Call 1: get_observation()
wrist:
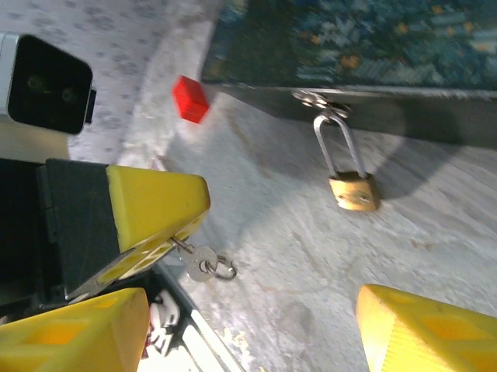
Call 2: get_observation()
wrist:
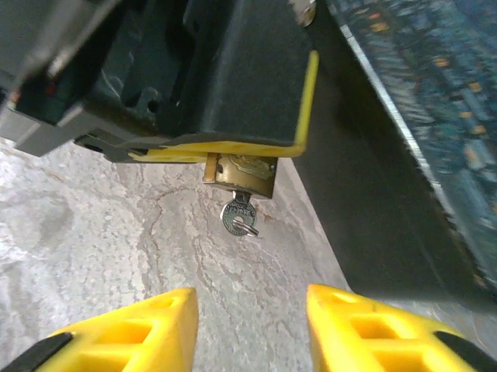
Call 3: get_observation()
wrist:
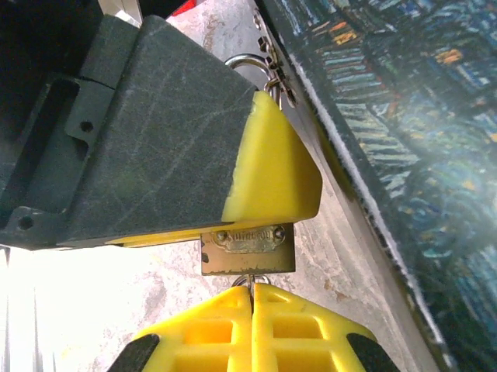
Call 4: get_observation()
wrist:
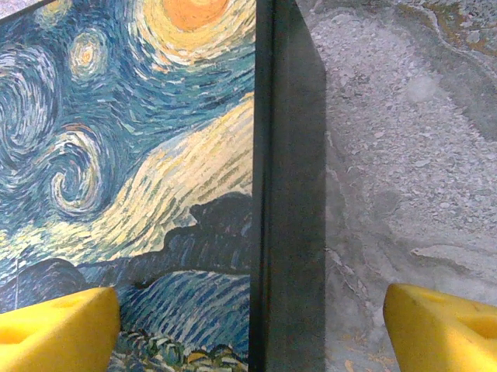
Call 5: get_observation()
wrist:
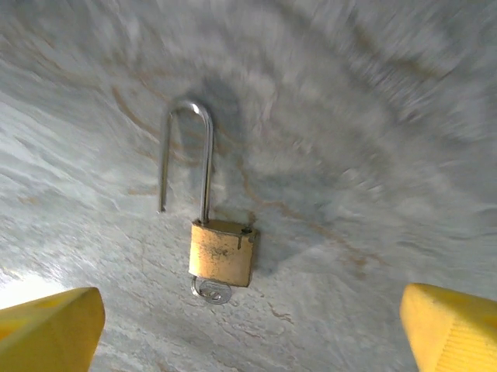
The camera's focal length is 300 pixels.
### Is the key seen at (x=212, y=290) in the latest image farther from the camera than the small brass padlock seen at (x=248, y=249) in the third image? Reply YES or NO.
YES

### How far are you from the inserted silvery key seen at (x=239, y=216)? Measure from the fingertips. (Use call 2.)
0.036 meters

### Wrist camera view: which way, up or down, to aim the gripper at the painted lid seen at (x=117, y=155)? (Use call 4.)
up

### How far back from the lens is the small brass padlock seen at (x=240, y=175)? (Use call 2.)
0.114 meters

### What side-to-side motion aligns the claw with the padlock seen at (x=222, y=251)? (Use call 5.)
left: 0.013 meters

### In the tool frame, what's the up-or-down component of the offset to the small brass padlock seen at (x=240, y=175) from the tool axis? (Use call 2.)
up: 0.027 meters

